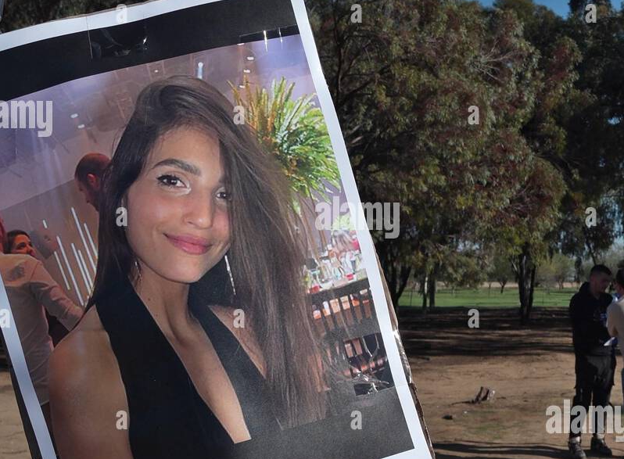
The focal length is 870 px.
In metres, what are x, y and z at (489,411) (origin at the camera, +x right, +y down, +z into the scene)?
(2.83, 2.91, 13.77)

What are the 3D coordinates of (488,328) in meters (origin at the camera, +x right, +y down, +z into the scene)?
(7.50, 4.19, 36.77)

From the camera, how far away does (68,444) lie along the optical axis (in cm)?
273

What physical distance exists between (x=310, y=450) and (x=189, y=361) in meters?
0.47

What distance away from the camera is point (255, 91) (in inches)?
114

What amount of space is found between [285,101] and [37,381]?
1.19 m

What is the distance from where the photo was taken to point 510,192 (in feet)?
66.9

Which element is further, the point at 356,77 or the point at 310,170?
the point at 356,77

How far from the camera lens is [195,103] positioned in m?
2.87

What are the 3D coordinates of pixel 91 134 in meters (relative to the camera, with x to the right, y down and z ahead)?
(-0.70, -0.30, 2.83)

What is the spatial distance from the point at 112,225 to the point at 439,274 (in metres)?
29.3

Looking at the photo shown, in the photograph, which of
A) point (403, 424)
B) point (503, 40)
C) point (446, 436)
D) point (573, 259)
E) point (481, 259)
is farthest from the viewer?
point (573, 259)

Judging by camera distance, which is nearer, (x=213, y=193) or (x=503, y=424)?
(x=213, y=193)

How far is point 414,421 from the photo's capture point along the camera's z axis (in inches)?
107

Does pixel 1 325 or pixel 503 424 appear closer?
pixel 1 325

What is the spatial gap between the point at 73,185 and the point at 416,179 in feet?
48.2

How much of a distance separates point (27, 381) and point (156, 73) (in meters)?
1.04

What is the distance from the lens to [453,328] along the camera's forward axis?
36758 mm

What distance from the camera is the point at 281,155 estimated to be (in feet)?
9.51

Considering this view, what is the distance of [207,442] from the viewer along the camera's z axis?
2.71m

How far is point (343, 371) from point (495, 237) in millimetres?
20001

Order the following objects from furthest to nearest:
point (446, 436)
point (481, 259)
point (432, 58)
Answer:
1. point (481, 259)
2. point (432, 58)
3. point (446, 436)

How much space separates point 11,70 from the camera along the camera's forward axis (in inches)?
109
